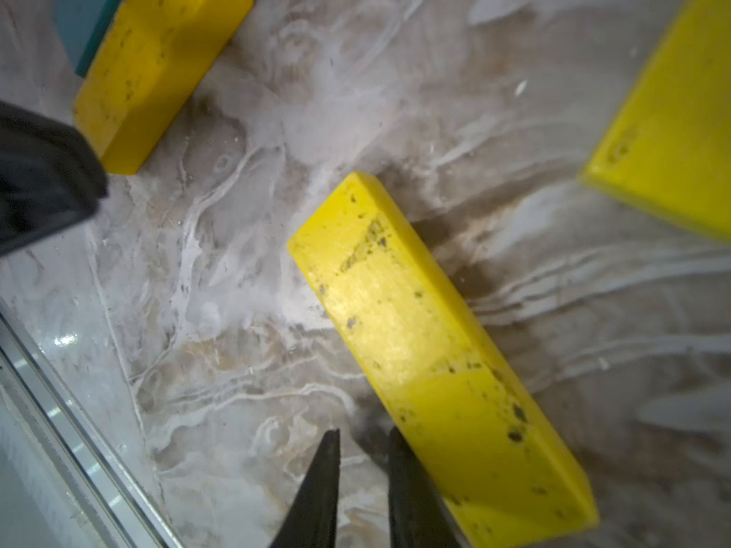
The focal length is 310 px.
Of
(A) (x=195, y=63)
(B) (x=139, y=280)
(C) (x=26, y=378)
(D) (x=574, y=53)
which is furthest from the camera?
(C) (x=26, y=378)

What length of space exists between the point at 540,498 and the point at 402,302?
47mm

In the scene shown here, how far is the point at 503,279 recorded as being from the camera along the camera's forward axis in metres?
0.077

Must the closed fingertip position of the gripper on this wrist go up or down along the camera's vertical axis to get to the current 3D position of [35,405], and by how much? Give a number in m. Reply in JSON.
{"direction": "down", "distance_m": 0.038}

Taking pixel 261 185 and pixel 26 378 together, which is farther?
pixel 26 378

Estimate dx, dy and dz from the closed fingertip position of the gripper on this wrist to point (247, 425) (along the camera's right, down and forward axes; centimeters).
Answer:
(-4.9, 0.8, 3.1)

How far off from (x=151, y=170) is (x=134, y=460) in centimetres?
14.8

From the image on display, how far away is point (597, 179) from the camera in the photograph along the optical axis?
0.186ft

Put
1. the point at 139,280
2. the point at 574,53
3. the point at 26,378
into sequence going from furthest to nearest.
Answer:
the point at 26,378 → the point at 139,280 → the point at 574,53

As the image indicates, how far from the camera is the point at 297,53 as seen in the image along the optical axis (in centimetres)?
9.3

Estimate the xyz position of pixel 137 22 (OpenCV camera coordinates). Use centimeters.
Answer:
(-7.6, -7.8, 10.2)

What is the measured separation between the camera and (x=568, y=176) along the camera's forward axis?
2.68 inches

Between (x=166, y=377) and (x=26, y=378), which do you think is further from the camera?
(x=26, y=378)

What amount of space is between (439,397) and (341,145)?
70 millimetres

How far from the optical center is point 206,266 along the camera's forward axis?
0.408 feet

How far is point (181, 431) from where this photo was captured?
148mm

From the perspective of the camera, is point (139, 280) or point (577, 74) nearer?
point (577, 74)

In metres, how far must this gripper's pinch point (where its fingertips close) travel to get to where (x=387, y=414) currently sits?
0.011

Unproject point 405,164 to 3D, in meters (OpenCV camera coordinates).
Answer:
(0.011, -0.028, 0.084)

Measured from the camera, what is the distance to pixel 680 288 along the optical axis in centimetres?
6.2

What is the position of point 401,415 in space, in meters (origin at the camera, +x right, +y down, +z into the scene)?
(0.009, 0.033, 0.076)

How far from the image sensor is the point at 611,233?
66 mm

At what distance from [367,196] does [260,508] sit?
5.16 inches

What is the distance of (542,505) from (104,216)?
0.660 feet

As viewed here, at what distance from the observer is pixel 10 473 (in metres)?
0.251

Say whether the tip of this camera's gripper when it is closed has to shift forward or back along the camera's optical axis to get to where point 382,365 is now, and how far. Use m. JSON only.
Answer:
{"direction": "back", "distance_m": 0.019}

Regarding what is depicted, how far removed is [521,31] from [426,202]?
0.040 m
